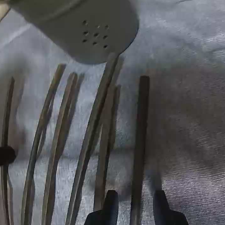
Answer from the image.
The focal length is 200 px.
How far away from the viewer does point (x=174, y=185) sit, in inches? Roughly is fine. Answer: 4 in
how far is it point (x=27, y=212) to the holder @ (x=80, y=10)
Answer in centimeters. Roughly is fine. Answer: 18 cm
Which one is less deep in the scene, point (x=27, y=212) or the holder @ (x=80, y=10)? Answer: the holder @ (x=80, y=10)
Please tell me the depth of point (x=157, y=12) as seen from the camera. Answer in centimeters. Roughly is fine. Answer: 16 cm
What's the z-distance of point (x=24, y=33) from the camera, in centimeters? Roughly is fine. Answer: 26 cm
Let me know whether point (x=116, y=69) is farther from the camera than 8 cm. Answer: yes
